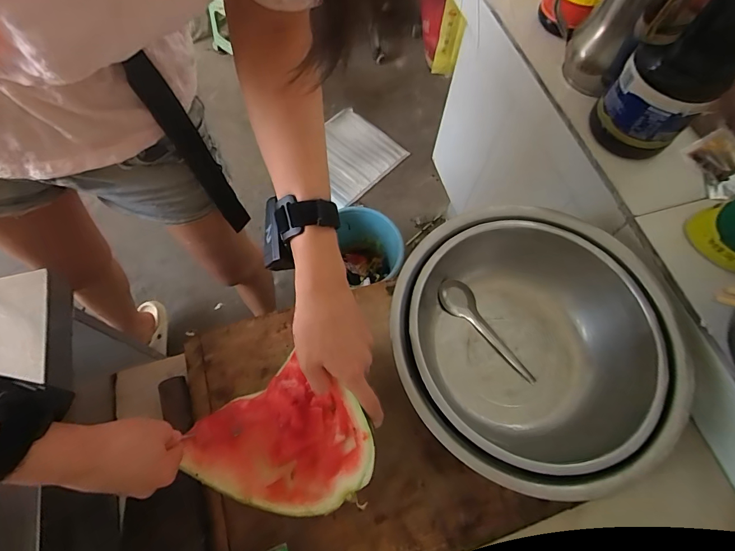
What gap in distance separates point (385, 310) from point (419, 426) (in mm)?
156

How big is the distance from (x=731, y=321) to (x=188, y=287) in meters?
1.251

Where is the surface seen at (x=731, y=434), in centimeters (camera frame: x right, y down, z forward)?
(40.6, 17.7, 42.7)

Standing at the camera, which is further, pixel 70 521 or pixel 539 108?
pixel 539 108

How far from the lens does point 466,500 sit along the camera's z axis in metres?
0.444

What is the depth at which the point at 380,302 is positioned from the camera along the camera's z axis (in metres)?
0.542

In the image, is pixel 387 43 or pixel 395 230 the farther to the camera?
pixel 387 43

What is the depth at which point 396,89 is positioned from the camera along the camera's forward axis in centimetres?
168.2

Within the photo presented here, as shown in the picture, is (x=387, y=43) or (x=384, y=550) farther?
(x=387, y=43)

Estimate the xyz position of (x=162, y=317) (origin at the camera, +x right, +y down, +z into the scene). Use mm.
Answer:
(-599, 124, 1124)

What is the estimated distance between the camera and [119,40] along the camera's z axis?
0.682 feet

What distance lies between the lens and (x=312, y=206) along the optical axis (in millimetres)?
319

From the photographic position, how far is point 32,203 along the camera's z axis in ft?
1.580

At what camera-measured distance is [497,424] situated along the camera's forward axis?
45.9 centimetres

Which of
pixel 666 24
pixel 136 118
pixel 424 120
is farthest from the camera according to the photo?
pixel 424 120

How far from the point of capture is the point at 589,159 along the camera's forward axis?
0.555m

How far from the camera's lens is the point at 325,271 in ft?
1.111

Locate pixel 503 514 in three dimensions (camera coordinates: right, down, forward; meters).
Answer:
(0.155, 0.272, 0.436)

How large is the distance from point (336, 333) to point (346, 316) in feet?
0.056

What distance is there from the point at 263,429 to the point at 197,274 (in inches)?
34.66

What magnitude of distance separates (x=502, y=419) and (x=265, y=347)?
1.039 ft

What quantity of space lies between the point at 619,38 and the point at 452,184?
0.536 m

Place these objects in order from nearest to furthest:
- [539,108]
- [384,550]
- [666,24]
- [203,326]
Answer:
[384,550], [666,24], [539,108], [203,326]
